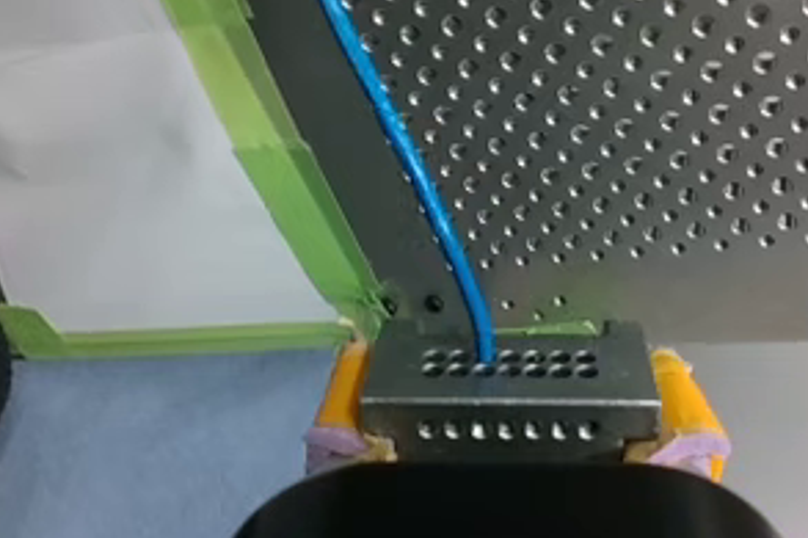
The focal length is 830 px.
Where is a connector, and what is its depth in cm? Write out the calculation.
Location: (511, 387)
Edge pixels: (362, 390), (657, 390)
Apparent span = 657 - 362 = 295 px
Actual span: about 4.0 cm
Depth = focal length * actual span / apparent span = 830 * 4.0 / 295 = 11.3 cm
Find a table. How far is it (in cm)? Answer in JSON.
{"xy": [743, 106], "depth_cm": 34.0}
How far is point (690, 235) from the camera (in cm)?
39.2
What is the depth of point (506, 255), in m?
0.43
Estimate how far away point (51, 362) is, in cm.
67.1
